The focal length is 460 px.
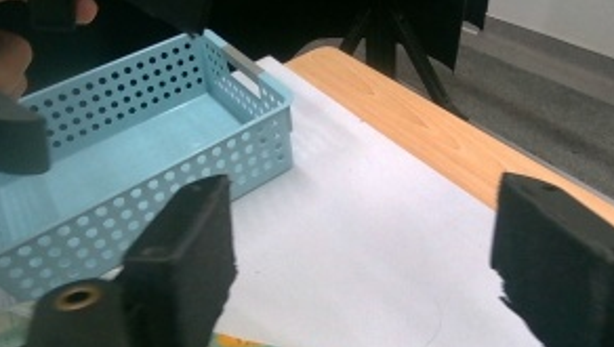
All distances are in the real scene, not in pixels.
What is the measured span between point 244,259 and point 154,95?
262 mm

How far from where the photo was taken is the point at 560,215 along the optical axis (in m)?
0.078

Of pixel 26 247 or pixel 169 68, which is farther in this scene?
pixel 169 68

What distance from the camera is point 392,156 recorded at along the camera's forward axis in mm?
467

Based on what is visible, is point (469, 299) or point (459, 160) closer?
point (469, 299)

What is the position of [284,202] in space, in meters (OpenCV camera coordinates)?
(-0.021, 0.028, 0.440)

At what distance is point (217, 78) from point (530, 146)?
1101 millimetres

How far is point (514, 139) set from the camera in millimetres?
1366

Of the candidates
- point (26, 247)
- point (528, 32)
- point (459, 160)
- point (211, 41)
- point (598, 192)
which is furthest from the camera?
point (528, 32)

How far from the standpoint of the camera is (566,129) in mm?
1360

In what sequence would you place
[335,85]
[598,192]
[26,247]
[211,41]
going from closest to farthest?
[26,247]
[211,41]
[335,85]
[598,192]

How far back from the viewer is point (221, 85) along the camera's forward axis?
0.557m

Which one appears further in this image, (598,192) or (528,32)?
(528,32)

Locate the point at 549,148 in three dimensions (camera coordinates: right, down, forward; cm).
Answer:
(71.6, -7.4, 131.7)

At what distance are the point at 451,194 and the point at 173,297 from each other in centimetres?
38.2

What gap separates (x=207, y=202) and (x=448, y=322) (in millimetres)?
297

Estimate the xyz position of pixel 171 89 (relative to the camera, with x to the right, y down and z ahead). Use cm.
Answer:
(-16.4, -10.2, 56.3)

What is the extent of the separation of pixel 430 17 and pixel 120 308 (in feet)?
4.620

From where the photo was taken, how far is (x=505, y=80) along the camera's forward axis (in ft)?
5.143

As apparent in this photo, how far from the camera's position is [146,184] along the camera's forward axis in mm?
373

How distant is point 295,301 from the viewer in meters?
0.364

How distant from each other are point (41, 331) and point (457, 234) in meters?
0.367

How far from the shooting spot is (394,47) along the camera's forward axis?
1558mm
